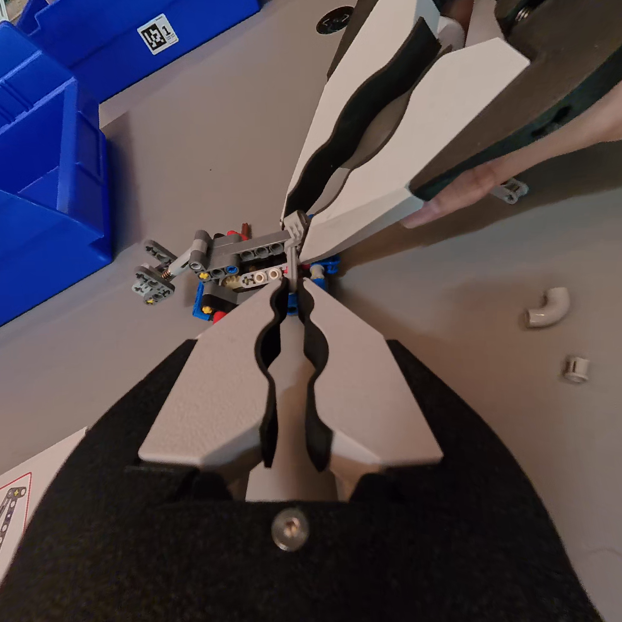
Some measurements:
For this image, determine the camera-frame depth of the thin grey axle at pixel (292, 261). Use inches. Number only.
5.8
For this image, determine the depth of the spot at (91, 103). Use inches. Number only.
11.5
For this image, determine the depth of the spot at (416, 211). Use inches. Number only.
5.1
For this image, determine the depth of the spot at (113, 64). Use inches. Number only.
16.0
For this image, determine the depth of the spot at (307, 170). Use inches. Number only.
5.5
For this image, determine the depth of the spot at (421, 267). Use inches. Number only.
6.6
